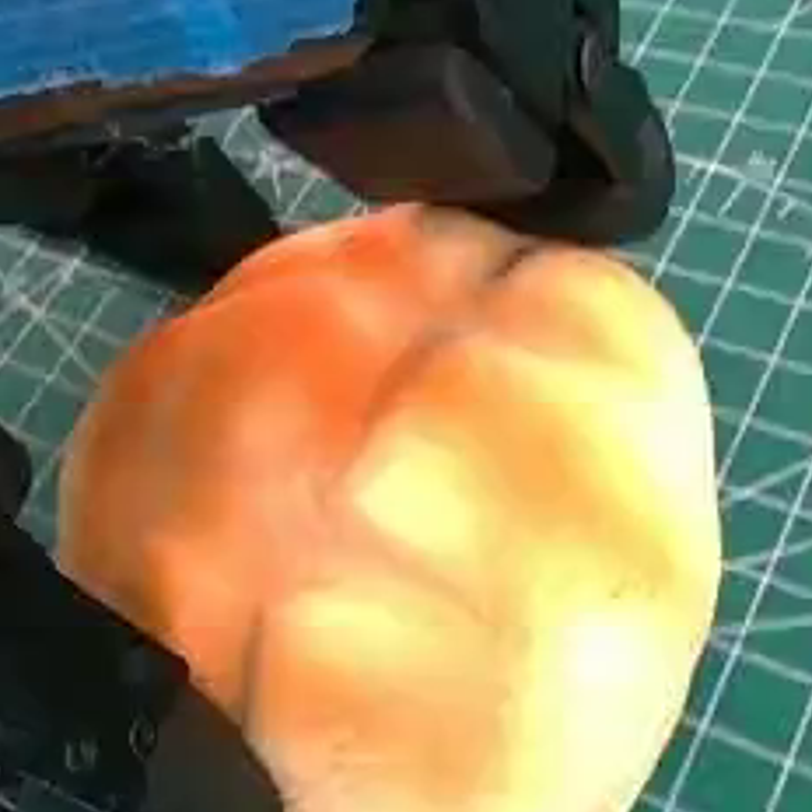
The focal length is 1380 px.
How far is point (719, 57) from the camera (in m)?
0.211
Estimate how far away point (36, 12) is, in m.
0.069
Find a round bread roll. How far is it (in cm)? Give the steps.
Location: (397, 484)
Endpoints: (248, 264), (626, 810)
Apparent span = √((626 - 248)² + (810 - 264)²) = 664 px
Physical span ≈ 6.7 cm
Depth = focal length · physical span / apparent span = 1380 · 6.7 / 664 = 13.9 cm
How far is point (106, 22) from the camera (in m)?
0.072
